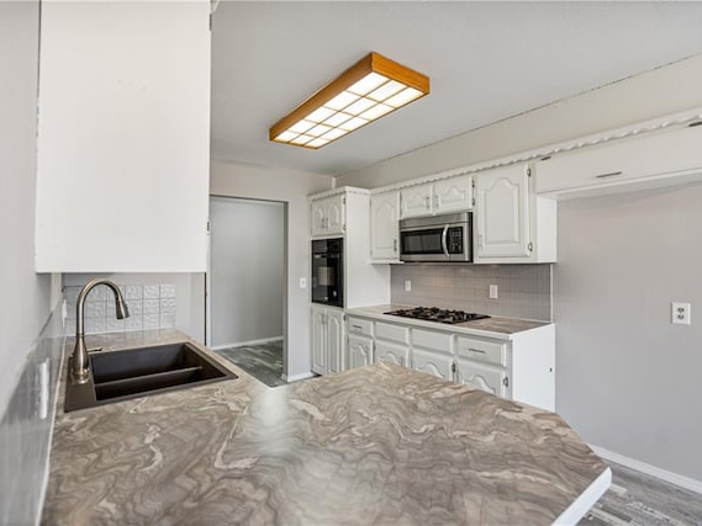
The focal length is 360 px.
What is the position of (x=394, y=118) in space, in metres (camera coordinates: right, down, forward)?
(0.34, -1.11, 2.77)

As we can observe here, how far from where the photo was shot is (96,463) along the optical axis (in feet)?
2.61

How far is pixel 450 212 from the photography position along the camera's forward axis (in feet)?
9.65

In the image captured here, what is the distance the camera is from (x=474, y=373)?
249cm

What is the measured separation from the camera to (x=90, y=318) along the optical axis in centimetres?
236

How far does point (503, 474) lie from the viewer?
757 mm

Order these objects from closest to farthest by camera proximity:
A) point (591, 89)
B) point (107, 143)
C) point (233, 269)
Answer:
1. point (107, 143)
2. point (591, 89)
3. point (233, 269)

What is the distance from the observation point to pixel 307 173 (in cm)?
431

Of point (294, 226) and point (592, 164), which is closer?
point (592, 164)

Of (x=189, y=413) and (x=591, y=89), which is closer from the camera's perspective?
(x=189, y=413)

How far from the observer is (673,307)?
206 centimetres

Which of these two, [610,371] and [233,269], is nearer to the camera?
[610,371]

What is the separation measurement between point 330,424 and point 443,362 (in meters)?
1.87

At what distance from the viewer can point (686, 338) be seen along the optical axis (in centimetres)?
201

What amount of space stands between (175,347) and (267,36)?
1720mm

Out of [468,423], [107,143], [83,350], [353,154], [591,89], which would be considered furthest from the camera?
[353,154]

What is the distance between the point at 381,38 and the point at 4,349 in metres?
1.88

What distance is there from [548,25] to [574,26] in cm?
13

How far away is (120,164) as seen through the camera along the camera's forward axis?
2.31ft

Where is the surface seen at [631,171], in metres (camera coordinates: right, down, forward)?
(1.59, -0.52, 2.03)

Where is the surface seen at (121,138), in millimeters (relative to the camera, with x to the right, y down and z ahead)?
(-447, -243, 705)

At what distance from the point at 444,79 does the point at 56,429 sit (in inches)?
93.6

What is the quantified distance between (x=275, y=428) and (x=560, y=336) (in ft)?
7.58
